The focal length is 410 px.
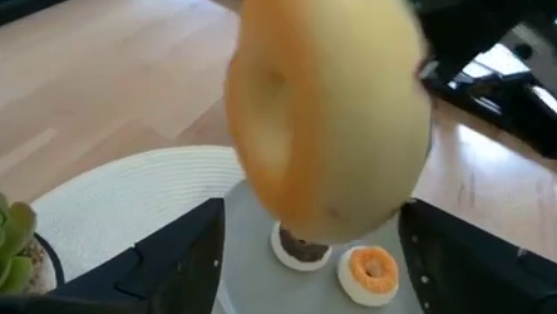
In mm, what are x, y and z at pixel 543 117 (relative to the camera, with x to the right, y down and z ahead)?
(115, -17, 175)

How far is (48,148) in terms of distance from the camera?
35.2cm

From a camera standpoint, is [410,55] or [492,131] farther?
[492,131]

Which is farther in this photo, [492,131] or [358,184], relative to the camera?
[492,131]

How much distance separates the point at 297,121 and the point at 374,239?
0.982 feet

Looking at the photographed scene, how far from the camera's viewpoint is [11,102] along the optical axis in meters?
0.375

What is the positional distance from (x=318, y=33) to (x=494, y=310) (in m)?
0.063

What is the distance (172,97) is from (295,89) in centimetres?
36.9

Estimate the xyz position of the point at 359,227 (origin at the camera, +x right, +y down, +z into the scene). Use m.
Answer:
(0.021, 0.018, 0.106)

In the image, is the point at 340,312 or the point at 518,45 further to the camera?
the point at 340,312

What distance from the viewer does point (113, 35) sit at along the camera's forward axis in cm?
48.9

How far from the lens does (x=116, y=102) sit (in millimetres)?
413

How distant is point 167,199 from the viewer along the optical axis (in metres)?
0.348

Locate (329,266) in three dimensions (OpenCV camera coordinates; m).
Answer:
(0.042, 0.091, 0.340)

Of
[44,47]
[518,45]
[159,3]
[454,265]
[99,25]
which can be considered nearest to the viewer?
[454,265]

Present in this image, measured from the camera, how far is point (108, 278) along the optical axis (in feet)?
0.206

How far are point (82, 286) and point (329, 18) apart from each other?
69mm

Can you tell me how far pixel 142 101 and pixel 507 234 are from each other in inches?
16.50

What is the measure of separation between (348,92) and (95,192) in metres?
0.299

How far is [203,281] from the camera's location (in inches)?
3.35

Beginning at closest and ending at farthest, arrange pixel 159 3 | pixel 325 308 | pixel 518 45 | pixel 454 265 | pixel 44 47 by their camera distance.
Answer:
pixel 454 265 < pixel 518 45 < pixel 325 308 < pixel 44 47 < pixel 159 3

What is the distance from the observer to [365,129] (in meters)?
0.091

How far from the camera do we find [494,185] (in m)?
0.499
